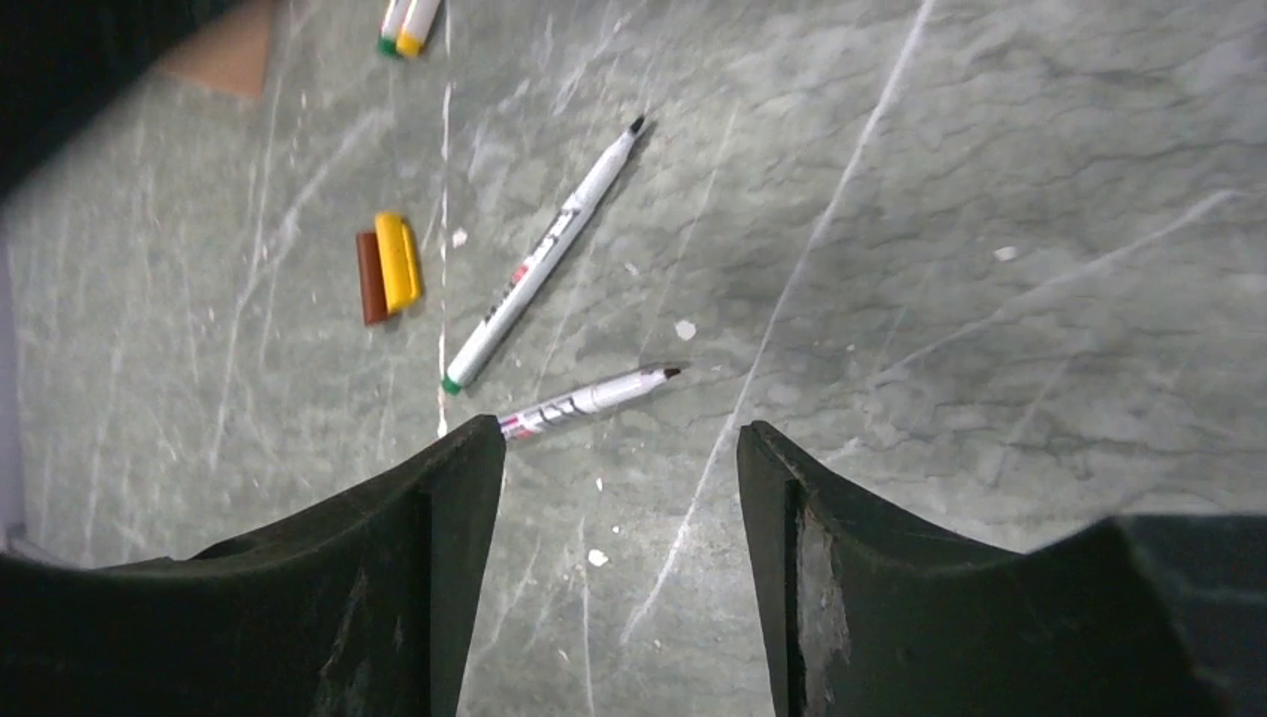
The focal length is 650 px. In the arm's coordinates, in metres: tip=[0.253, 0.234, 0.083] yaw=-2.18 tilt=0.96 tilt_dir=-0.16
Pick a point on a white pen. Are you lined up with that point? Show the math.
White pen: at (529, 275)
Spot straight below the gripper: (746, 405)
Gap right in the picture ≈ -0.082 m
Gap up in the picture ≈ 0.044 m
Picture right, in the arm's axes = (cos(yaw), sin(yaw)) = (cos(-2.18), sin(-2.18)) = (-0.572, -0.820)
Picture up, in the arm's axes = (-sin(yaw), cos(yaw)) = (0.820, -0.572)
Move = gap right × picture right + gap up × picture up = -0.082 × (-0.572, -0.820) + 0.044 × (0.820, -0.572) = (0.083, 0.042) m
New position = tip + move = (0.253, 0.234) + (0.083, 0.042) = (0.336, 0.276) m
Length of the move = √(0.083² + 0.042²) = 0.093 m
Lined up (within 0.02 m)? 0.093 ≥ 0.02, so no
